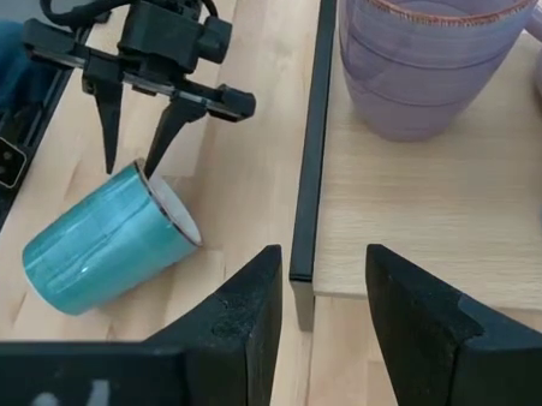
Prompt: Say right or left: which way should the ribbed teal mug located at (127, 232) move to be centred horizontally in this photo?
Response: right

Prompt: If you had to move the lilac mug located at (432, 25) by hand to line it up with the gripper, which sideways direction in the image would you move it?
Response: left

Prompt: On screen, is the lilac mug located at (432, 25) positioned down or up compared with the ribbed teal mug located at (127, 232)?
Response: up

